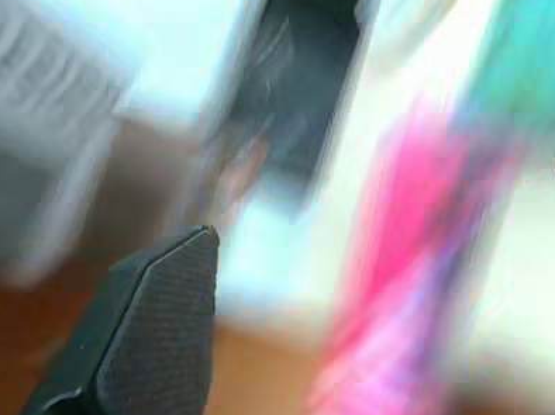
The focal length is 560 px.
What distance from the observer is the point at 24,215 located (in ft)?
0.883

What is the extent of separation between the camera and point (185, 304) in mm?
98

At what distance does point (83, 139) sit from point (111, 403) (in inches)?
9.20

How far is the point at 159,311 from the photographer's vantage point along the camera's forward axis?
0.088m

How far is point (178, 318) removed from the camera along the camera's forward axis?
94 mm

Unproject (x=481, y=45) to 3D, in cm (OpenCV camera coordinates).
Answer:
(16.7, -13.3, 43.8)

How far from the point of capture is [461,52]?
0.463 meters

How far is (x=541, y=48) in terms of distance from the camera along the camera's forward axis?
14.77 inches

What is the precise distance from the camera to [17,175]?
258 mm

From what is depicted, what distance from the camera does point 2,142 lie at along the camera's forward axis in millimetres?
244

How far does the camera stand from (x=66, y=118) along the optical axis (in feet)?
0.897

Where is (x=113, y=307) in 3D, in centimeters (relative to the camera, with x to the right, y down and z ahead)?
(-2.3, 1.4, 8.1)

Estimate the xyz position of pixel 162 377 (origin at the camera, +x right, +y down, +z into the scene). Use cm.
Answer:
(-1.7, 2.5, 8.5)
